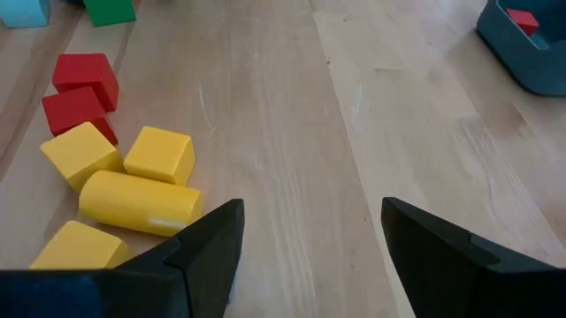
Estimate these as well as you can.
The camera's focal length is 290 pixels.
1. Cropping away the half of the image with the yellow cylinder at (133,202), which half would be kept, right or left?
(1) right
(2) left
(1)
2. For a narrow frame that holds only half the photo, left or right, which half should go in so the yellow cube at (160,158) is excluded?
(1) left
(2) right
(2)
